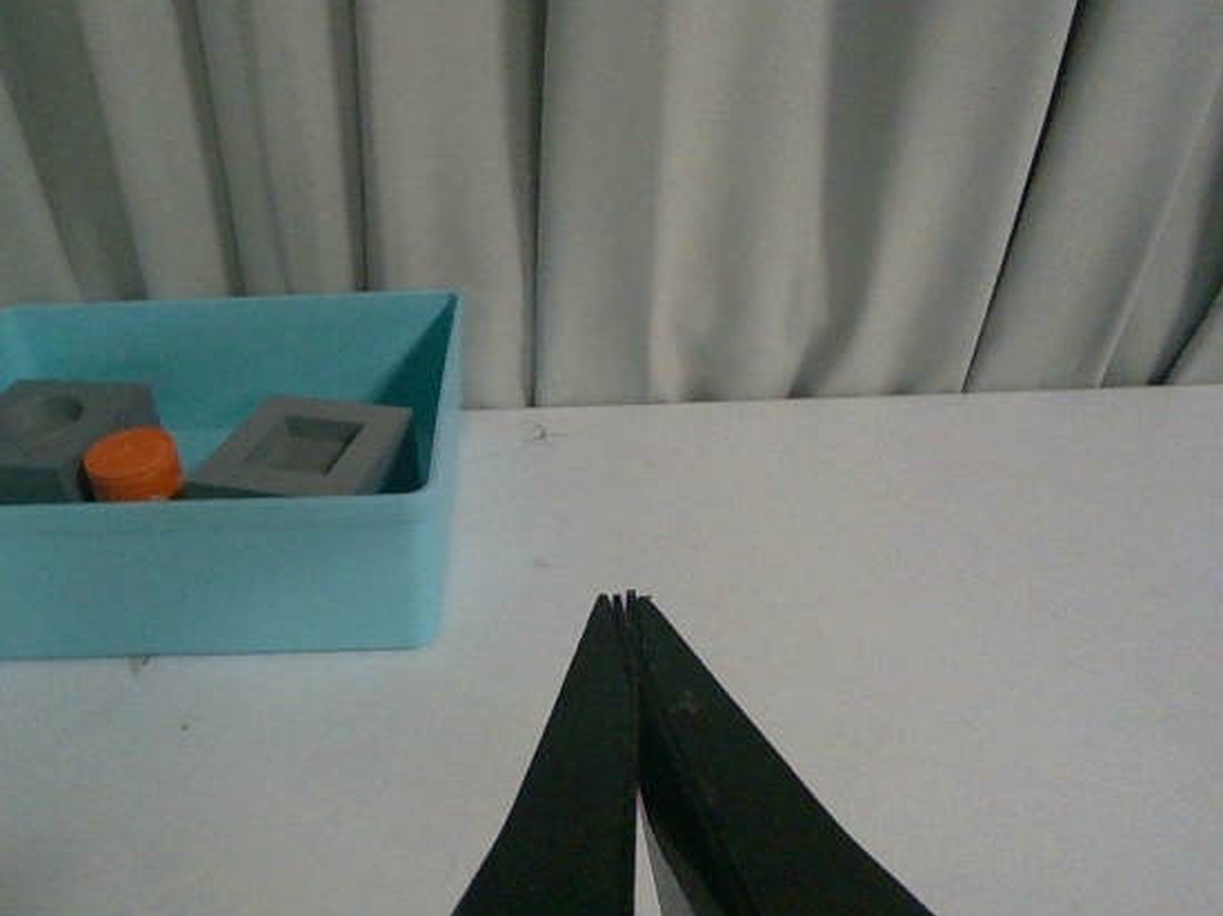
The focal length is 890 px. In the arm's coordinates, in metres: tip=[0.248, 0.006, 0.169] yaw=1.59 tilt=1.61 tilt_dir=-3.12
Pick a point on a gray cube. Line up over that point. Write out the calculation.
Gray cube: pixel (301, 445)
Spot straight below the gripper: below the image
Error right in the image ~ -0.133 m
Error up in the image ~ 0.345 m
Image right, in the arm's axes = (cos(yaw), sin(yaw)) = (cos(1.59), sin(1.59)) = (-0.019, 1.000)
Image up, in the arm's axes = (-sin(yaw), cos(yaw)) = (-1.000, -0.019)
Move = error right * image right + error up * image up = -0.133 * (-0.019, 1.000) + 0.345 * (-1.000, -0.019) = (-0.342, -0.140) m
New position = tip + move = (0.248, 0.006) + (-0.342, -0.140) = (-0.094, -0.134) m
Distance to move = sqrt((-0.342)**2 + (-0.140)**2) = 0.370 m
Lined up to begin with (within 0.02 m)? 0.370 >= 0.02, so no
